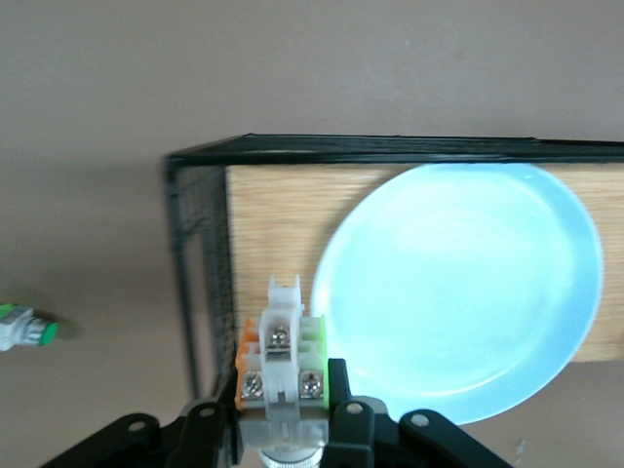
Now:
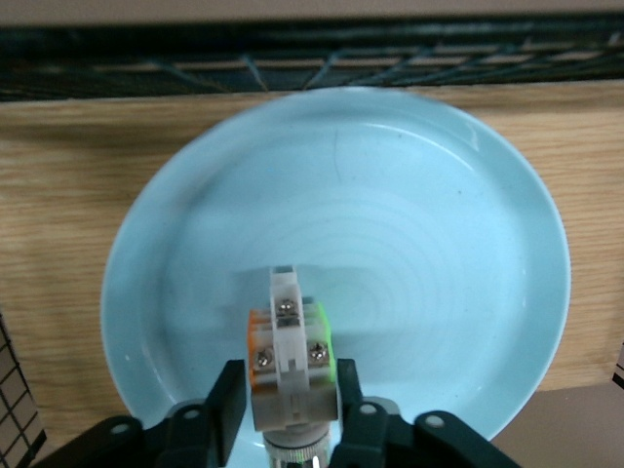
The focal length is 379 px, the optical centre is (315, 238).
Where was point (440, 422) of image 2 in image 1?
on the gripper
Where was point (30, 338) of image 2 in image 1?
[247, 297]
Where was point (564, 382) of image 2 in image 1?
[592, 356]
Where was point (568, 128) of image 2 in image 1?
[602, 181]
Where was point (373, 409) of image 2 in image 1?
on the gripper
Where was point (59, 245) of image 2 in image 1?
[281, 237]
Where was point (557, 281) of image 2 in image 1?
[592, 279]
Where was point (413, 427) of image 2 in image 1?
on the gripper
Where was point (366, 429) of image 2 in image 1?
on the gripper
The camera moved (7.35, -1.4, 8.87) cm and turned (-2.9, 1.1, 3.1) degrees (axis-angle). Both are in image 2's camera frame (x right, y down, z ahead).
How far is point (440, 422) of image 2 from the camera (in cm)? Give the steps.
Same point in image 1: it moves with the camera, so can't triangulate
Depth ≈ 10.6 cm
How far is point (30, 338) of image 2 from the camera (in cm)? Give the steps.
Same point in image 1: (247, 297)
Lens distortion: small
Corrected for the turn = (247, 297) rotated by (2.9, -1.1, -3.1) degrees = (243, 281)
Parallax in x = 243 - 30 = 213 px
Pixels from centre = 243 - 315 = -72 px
Depth = (focal length * move right - pixels from centre * move ahead) / parallax = (379 * 7.35 - (-72) * 8.87) / 213 = (2785.65 - (-638.64)) / 213 = 3424.29 / 213 = 16.1 cm
